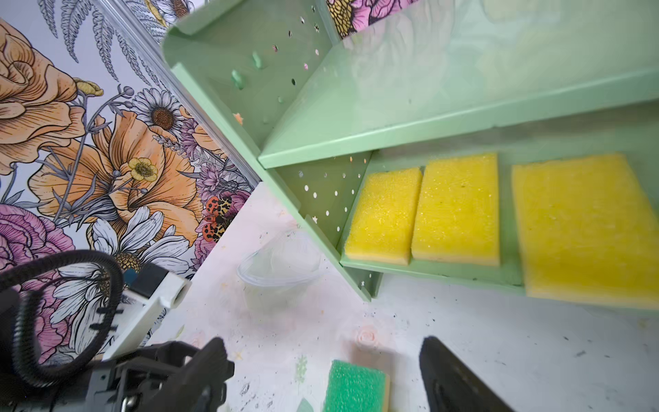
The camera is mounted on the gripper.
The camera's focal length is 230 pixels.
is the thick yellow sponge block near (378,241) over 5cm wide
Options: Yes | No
Yes
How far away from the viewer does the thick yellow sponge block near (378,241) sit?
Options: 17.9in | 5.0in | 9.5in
9.5in
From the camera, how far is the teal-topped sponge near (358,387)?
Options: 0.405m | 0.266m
0.266m
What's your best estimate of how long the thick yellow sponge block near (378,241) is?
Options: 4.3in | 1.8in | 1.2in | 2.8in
4.3in
